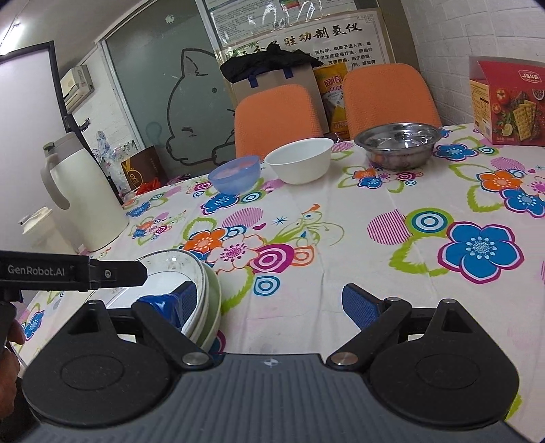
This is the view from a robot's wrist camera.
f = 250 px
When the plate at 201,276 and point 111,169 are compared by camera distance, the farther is point 111,169.
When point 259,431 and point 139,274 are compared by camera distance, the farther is point 139,274.
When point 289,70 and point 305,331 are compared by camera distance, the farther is point 289,70.
